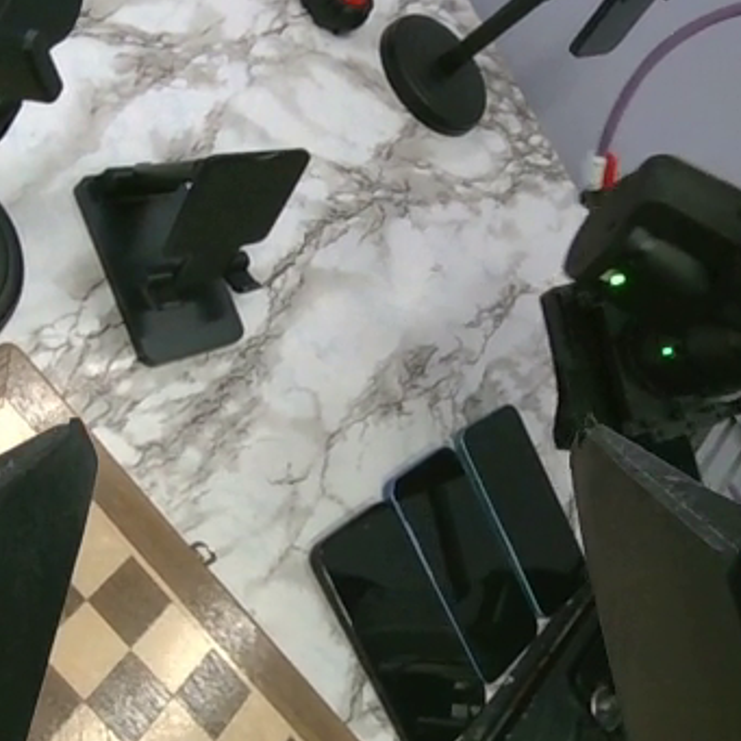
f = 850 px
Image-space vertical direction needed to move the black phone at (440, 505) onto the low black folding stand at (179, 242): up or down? up
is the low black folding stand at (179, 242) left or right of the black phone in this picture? left
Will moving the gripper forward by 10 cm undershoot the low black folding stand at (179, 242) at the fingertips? yep
